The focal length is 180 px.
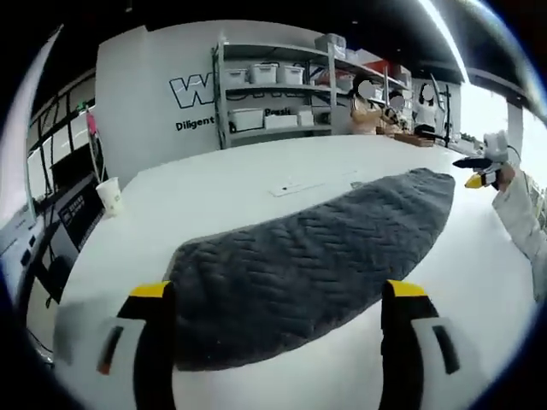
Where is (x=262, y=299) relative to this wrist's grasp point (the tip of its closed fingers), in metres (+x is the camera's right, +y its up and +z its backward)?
(-0.010, -0.033, -0.020)

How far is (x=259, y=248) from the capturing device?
0.208 m

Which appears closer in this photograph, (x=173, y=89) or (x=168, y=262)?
(x=168, y=262)

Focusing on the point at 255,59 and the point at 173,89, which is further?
the point at 255,59

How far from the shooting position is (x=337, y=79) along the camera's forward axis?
257.5 cm

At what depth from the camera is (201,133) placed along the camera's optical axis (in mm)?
2165

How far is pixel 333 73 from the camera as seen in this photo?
193.1 cm

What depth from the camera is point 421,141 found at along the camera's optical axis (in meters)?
0.912

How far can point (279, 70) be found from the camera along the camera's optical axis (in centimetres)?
176.3

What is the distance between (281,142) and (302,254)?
82.2 cm

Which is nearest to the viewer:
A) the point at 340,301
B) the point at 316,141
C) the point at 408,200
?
the point at 340,301

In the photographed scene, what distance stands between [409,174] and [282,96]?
2602mm

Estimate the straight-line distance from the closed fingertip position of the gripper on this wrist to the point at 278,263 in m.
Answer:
0.061

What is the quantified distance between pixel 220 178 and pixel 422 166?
28.33 inches

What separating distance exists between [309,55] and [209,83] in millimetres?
1452

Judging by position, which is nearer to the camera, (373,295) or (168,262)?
(373,295)

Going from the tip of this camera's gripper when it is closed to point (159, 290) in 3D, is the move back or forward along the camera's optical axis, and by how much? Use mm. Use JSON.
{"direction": "back", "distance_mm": 45}

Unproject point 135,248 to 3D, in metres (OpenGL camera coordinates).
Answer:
(-0.233, -0.071, -0.225)

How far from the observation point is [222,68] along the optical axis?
4.661ft

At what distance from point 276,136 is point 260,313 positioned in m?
2.649

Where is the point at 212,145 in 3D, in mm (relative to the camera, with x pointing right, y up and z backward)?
(-893, 827, -2299)

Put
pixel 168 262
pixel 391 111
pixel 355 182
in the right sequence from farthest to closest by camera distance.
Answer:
pixel 391 111 > pixel 355 182 > pixel 168 262

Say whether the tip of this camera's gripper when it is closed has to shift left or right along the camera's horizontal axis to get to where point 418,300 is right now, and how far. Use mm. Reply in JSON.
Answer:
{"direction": "right", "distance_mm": 79}

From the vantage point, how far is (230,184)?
42.4 cm

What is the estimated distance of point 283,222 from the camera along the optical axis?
0.254 m

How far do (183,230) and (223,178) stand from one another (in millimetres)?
233

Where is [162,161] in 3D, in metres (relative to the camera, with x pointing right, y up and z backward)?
(-1.539, 0.587, -2.041)
